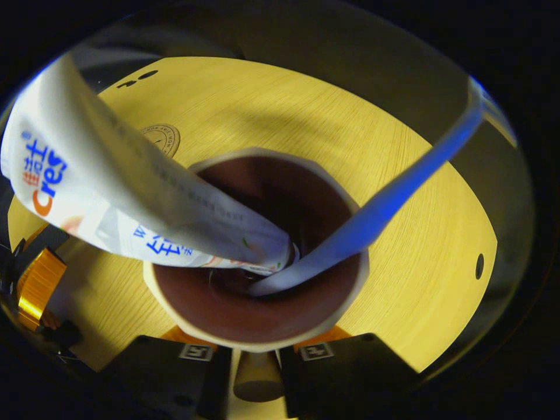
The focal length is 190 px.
Q: How far does the surface at (278, 132) lie from the point of view of this shot (mm)?
A: Depth: 199 mm.
Q: Could you figure out which of the surface at (333, 118) and the surface at (130, 332) is farther away?
A: The surface at (333, 118) lies farther out.
Q: Depth to the surface at (240, 142), please. Measure in mm.
A: 192 mm from the camera.
